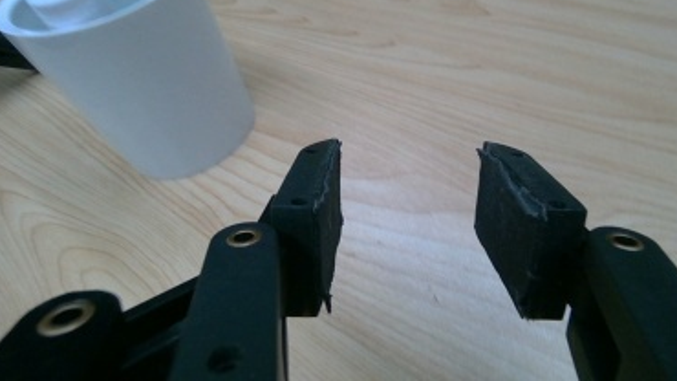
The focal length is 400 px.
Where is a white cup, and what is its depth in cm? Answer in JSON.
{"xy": [105, 19], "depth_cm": 15.7}
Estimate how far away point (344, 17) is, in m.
0.318
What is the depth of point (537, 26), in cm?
28.0
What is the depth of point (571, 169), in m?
0.200
